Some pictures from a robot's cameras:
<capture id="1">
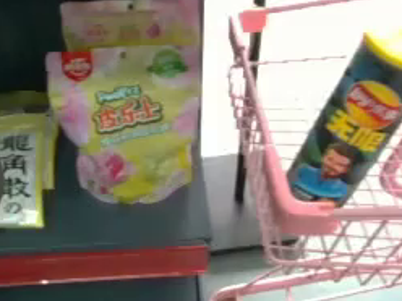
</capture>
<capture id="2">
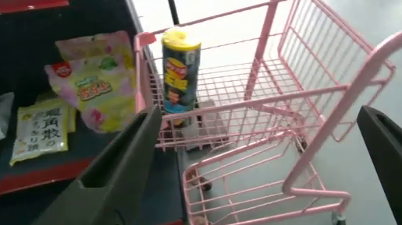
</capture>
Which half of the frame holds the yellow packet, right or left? Left.
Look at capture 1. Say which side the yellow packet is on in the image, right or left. Left.
